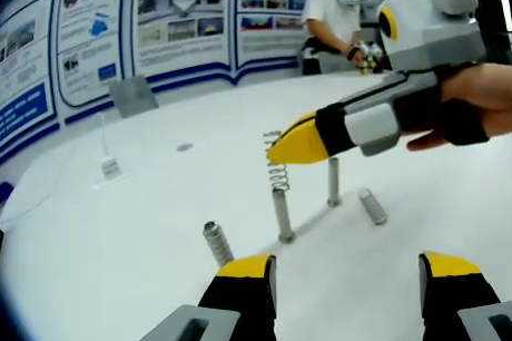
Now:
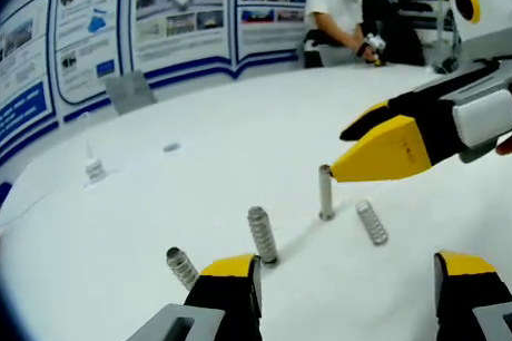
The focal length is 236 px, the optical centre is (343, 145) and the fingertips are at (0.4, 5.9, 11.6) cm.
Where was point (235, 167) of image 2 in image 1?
[248, 164]
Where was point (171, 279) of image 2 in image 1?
[203, 251]
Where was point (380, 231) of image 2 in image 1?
[380, 214]
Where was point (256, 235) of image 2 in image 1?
[277, 213]
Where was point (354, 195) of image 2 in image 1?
[356, 183]
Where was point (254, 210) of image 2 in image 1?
[276, 190]
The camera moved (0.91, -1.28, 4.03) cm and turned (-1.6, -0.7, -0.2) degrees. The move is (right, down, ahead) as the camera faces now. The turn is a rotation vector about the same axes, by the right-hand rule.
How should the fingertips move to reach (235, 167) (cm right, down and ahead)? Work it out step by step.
Match in image 1: (248, 164)
Lens distortion: too large to triangulate
Estimated depth ~ 31.6 cm
Right of the camera ~ -15.6 cm
Down from the camera ~ 3.3 cm
Offset = (right, down, depth) - fingertips = (-15.6, 3.3, 31.6) - (0.4, 5.9, 11.6) = (-16.0, -2.6, 20.0) cm
Is that point where the fingertips would close? no
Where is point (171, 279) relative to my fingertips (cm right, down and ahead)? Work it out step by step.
Match in image 1: (203, 251)
Lens distortion: too large to triangulate
Estimated depth ~ 14.0 cm
Right of the camera ~ -14.9 cm
Down from the camera ~ 11.7 cm
Offset = (right, down, depth) - fingertips = (-14.9, 11.7, 14.0) - (0.4, 5.9, 11.6) = (-15.3, 5.8, 2.4) cm
Is that point where the fingertips would close? no
